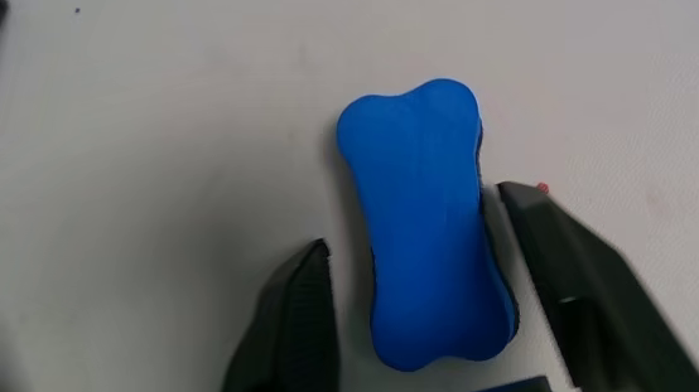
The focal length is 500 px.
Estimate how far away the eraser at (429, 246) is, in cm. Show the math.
Real size ≈ 7.4 cm
Edges: (402, 94), (450, 357)
Size in pixels = √((450 - 402)² + (357 - 94)²) = 267 px
Distance from the camera = focal length · real size / size in pixels = 500 · 7.4 / 267 = 13.9 cm
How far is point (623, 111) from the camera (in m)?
0.159
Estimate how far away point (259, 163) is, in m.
0.164
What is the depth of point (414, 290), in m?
0.133
